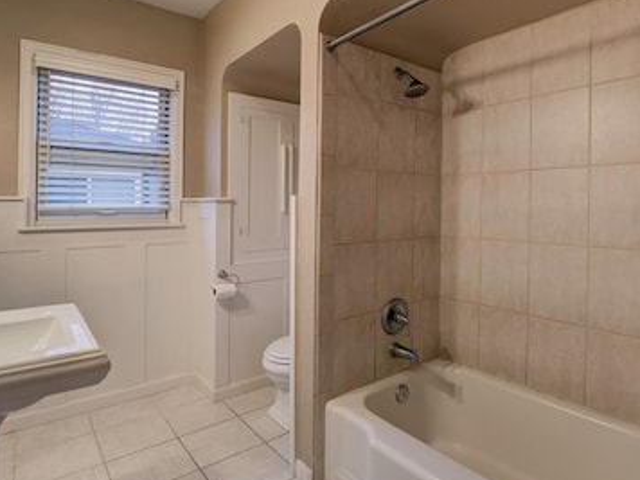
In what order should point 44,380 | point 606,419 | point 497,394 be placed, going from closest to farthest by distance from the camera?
point 44,380 → point 606,419 → point 497,394

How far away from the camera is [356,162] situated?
1839 millimetres

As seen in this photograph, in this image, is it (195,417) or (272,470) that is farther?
(195,417)

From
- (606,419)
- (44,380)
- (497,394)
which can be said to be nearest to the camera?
(44,380)

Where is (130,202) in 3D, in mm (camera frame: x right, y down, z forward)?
(-1135, -258, 2678)

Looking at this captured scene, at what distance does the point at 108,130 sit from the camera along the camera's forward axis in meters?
2.57

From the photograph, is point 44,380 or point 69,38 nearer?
point 44,380

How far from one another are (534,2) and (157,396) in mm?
2988

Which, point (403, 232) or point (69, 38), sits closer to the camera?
point (403, 232)

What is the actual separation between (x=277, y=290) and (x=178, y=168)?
1.04m

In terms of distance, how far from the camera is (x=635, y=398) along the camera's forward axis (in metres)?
1.51

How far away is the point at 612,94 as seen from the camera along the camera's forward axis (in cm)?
145

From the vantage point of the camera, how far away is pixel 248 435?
2.34 metres

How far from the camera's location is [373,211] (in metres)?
1.92

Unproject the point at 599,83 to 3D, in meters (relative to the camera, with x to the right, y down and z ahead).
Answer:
(1.14, -0.64, 1.49)

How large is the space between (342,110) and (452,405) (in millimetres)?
1499

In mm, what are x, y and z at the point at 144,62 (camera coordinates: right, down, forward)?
(-1063, -1124, 2599)

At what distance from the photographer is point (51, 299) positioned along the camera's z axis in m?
2.49

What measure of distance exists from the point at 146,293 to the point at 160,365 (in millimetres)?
476

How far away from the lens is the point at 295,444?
1.97m

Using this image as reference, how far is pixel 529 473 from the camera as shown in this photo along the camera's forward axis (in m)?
1.77

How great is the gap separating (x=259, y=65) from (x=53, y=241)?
1.50 metres

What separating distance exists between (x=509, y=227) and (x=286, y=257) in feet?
5.06
